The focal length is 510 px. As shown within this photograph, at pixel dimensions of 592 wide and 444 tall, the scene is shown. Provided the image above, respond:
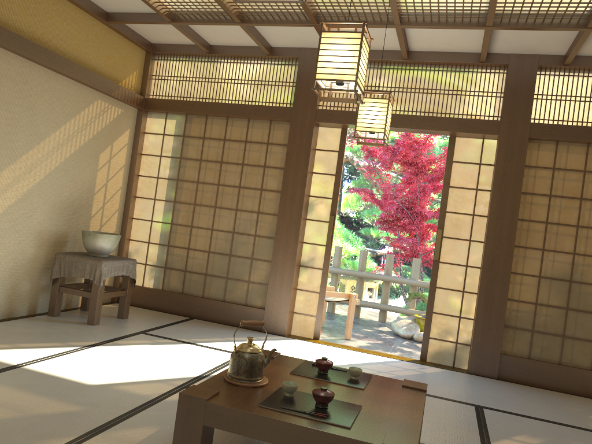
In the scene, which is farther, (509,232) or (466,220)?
(466,220)

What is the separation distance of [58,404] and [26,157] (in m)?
2.54

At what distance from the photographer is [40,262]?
4766 millimetres

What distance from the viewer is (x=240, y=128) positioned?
5.61 meters

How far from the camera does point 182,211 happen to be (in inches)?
227

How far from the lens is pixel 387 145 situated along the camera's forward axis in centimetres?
378

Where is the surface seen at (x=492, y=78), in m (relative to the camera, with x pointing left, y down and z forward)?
(-1.88, -1.36, 4.89)

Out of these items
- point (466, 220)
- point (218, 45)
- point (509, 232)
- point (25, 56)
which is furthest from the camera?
point (218, 45)

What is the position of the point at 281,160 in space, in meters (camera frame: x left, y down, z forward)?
(0.15, -0.66, 5.45)

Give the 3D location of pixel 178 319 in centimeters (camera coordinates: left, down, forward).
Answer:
(123, 102, 536)

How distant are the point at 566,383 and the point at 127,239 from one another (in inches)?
185

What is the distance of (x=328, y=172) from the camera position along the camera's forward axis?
5.41 metres

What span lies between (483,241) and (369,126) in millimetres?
2019

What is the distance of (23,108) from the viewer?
4.37 meters

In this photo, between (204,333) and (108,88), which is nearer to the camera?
(204,333)

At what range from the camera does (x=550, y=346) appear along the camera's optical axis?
4.63 meters

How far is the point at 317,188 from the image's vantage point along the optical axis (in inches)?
214

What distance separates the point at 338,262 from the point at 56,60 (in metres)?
4.85

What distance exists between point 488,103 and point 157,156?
358 centimetres

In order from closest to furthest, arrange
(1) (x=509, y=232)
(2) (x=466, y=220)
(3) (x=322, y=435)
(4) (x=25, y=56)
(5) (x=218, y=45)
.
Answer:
1. (3) (x=322, y=435)
2. (4) (x=25, y=56)
3. (1) (x=509, y=232)
4. (2) (x=466, y=220)
5. (5) (x=218, y=45)

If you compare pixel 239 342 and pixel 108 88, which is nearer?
pixel 239 342

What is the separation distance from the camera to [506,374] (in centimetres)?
468

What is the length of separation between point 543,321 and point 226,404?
3575mm
